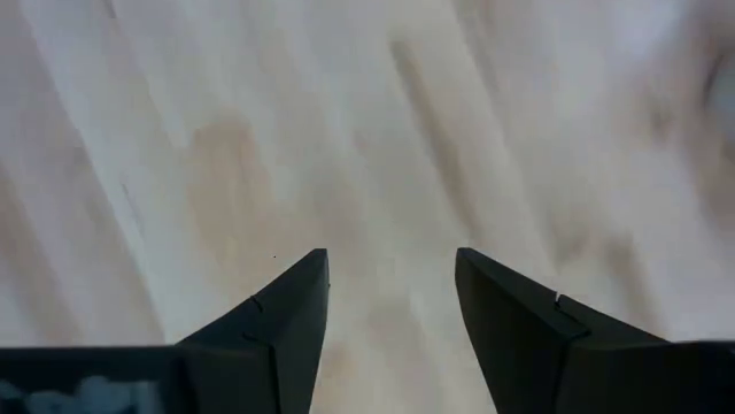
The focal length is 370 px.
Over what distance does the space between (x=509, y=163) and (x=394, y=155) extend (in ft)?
0.210

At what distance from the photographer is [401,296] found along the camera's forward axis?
0.209 m

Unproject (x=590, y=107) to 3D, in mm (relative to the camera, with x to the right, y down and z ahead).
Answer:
(125, -54, 206)

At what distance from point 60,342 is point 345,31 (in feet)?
0.772

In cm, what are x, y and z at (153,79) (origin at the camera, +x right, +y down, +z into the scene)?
(-11.8, -6.9, 20.5)

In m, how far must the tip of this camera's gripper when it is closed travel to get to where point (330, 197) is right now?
0.105

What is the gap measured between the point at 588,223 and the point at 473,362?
101 millimetres

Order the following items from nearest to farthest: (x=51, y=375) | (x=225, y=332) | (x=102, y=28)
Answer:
(x=51, y=375) < (x=225, y=332) < (x=102, y=28)

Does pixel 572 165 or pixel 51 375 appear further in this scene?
pixel 572 165

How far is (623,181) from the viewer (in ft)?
0.681

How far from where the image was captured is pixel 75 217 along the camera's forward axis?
0.206m

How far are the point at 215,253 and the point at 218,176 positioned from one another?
0.043 m

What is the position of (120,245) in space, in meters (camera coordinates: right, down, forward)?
(-0.137, 0.022, 0.207)

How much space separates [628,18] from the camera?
20.5 cm

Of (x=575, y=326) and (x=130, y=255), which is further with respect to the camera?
(x=130, y=255)

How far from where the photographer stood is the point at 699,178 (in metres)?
0.208

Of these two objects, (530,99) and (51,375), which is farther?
(530,99)

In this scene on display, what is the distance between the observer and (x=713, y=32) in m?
0.206

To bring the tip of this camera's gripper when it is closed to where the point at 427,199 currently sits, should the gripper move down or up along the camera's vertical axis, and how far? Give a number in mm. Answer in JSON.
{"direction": "up", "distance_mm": 22}

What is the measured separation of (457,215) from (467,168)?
0.027 meters

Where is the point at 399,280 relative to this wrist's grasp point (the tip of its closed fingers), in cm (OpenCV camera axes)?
(0.8, 2.3, 9.9)

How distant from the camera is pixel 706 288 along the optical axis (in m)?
0.209

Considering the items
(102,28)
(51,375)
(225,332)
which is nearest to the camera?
(51,375)

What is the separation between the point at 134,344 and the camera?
0.208 metres

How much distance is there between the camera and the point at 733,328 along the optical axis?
21.0 centimetres

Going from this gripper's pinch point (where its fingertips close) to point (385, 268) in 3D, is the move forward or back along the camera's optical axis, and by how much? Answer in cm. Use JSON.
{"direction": "forward", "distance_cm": 9.9}

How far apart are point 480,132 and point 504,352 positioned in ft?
0.495
